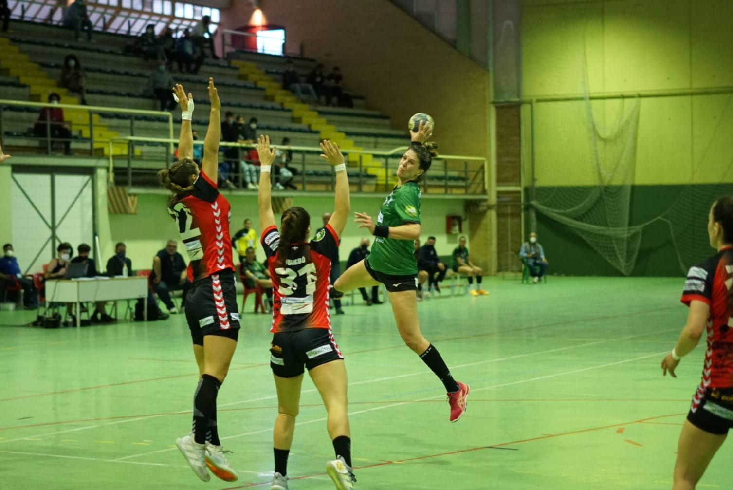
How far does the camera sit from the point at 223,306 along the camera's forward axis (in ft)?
22.5

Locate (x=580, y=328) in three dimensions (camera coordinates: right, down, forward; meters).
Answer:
(3.58, 1.38, 17.16)

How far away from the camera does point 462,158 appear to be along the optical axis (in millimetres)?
32699

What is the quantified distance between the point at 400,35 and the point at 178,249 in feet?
47.7

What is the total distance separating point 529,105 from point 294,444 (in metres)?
27.3

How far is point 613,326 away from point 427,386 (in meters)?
7.17

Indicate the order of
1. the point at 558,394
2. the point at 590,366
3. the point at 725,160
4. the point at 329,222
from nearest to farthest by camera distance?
the point at 329,222, the point at 558,394, the point at 590,366, the point at 725,160

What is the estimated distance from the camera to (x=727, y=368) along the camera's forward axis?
187 inches

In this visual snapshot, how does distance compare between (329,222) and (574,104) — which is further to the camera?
(574,104)

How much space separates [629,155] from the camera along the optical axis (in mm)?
32411

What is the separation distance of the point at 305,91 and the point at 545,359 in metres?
23.8

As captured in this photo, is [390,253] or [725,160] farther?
[725,160]

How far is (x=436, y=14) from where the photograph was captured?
1406 inches

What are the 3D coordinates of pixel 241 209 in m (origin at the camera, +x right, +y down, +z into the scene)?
(-3.25, -0.93, 26.74)

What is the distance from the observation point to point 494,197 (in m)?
34.7

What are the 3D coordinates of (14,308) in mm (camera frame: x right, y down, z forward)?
(-7538, 1362, 22132)

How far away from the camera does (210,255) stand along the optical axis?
6.97m

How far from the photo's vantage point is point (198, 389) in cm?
673

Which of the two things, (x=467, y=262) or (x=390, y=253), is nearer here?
(x=390, y=253)

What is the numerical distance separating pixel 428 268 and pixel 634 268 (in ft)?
33.8

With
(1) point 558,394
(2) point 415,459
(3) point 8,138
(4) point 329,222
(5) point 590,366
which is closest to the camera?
(4) point 329,222

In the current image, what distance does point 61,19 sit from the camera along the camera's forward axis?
34.7m

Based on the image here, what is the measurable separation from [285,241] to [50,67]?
80.5ft
